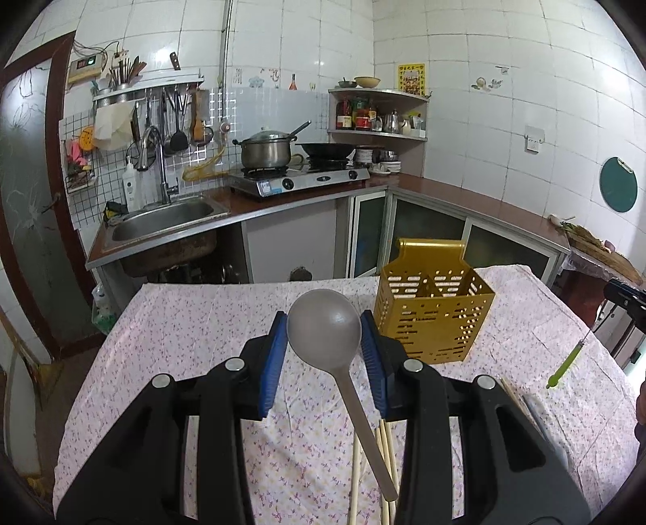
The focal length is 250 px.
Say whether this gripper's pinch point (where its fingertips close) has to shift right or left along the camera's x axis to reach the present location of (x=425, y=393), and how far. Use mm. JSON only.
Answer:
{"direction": "right", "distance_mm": 31}

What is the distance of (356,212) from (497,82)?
4.536 feet

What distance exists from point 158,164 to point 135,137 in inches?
8.22

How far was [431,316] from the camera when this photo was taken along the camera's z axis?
0.281m

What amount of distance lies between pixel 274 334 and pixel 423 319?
0.782 ft

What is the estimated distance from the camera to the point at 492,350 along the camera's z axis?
0.332m

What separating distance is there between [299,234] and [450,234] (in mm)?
806

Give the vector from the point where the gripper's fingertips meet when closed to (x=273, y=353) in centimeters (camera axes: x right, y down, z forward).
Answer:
(-1.8, 0.2, -4.1)

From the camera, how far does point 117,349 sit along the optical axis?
287mm

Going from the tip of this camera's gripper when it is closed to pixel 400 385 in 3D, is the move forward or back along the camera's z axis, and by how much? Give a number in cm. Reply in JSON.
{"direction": "back", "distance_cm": 5.9}

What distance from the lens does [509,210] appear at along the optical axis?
1.148 meters

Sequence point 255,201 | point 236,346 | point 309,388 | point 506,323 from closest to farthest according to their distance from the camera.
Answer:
point 309,388
point 236,346
point 506,323
point 255,201

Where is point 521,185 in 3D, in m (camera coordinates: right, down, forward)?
(1.307, -0.478, 1.210)

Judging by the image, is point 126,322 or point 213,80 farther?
point 213,80

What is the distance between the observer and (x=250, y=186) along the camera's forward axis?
100.7 cm

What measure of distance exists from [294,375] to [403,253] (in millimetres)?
219

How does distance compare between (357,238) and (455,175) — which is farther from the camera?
(455,175)

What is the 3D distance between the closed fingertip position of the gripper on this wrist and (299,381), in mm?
215

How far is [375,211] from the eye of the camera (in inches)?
56.83

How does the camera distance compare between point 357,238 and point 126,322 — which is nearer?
point 126,322

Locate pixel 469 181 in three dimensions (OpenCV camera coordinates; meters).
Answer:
(1.048, -0.544, 1.509)

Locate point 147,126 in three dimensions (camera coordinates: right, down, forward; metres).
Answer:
(-0.861, -0.647, 0.876)

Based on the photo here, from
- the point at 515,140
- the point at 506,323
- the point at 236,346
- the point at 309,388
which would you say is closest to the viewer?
the point at 309,388

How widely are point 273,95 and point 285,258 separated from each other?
1027mm

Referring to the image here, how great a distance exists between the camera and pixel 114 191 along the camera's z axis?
35.70 inches

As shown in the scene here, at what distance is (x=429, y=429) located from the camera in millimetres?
49

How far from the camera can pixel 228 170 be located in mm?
1319
